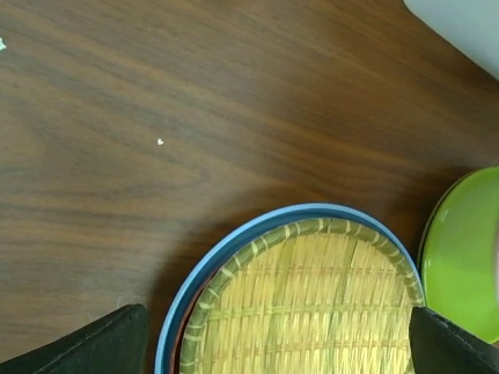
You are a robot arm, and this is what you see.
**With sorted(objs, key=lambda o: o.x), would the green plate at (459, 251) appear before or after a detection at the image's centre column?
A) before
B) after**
B) after

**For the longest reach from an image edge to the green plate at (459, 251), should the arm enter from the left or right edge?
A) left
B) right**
A) left

